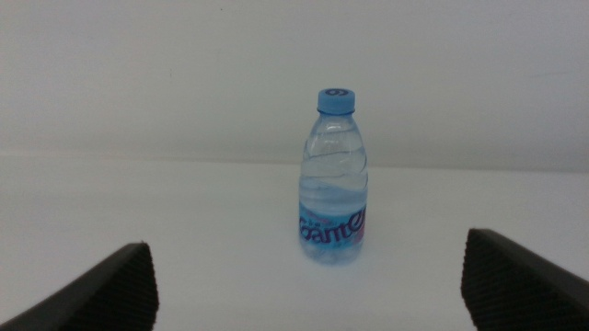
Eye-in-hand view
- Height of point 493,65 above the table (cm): 13.8
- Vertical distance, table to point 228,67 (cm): 12.7
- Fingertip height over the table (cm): 18.1
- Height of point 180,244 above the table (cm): 0.0
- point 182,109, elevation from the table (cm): 6.2
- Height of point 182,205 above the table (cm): 0.0
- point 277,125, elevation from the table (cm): 4.1
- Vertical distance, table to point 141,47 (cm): 15.4
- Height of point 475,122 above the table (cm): 5.4
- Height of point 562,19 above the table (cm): 20.1
